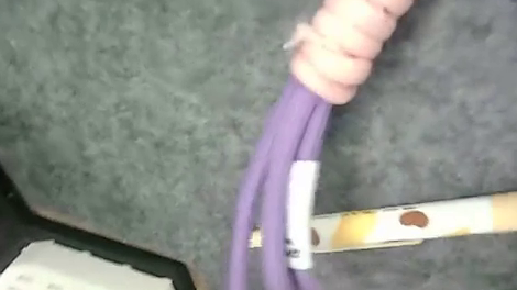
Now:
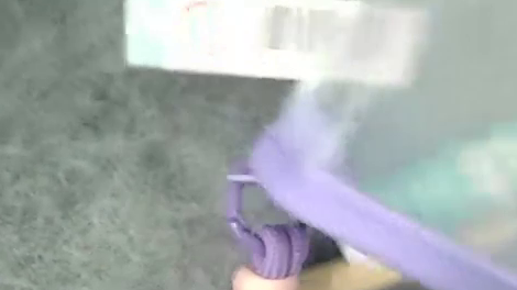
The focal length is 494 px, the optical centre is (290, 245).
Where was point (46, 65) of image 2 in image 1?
out of view
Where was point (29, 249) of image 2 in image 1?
[210, 61]
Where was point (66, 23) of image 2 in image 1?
out of view
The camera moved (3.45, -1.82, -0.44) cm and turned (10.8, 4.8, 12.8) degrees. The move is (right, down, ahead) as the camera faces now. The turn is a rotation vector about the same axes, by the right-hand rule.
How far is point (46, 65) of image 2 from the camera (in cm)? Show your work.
Same point in image 1: out of view, so can't triangulate
Estimated depth ≈ 12.2 cm
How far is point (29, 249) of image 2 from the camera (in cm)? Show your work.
Same point in image 1: (210, 61)
Lens distortion: small
With the camera's turn undone = (210, 61) rotated by (-10.8, -4.8, -12.8) degrees = (144, 184)
Disparity in x = 144 − 29 = 115 px
Pixels from centre = 144 − 290 = -146 px
Depth = (focal length × move right − pixels from centre × move ahead) / disparity = (494 × 3.45 − (-146) × (-0.44)) / 115 = (1704.3 − 64.24) / 115 = 1640.06 / 115 = 14.3 cm
